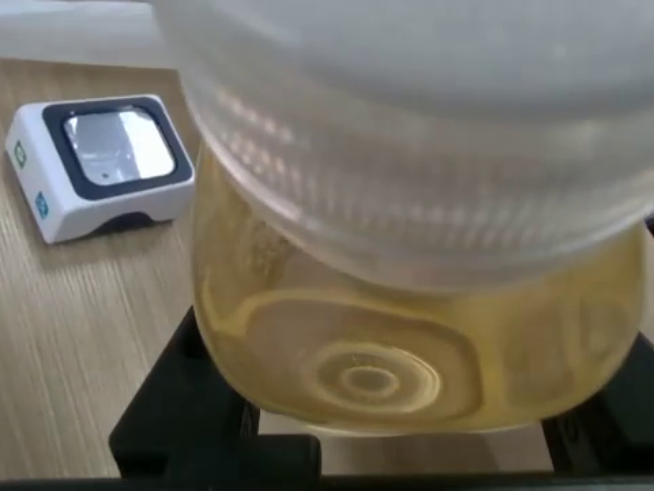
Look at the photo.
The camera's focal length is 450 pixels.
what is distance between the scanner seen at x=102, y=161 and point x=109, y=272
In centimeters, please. Approximately 9.0 centimeters
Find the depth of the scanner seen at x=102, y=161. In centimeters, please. Approximately 34.3 centimeters
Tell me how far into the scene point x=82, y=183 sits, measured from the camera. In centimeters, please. Approximately 32.9 centimeters
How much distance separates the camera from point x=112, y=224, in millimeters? Approximately 370 millimeters
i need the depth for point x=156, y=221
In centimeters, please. Approximately 40.5 centimeters
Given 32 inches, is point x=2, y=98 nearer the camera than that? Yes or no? Yes
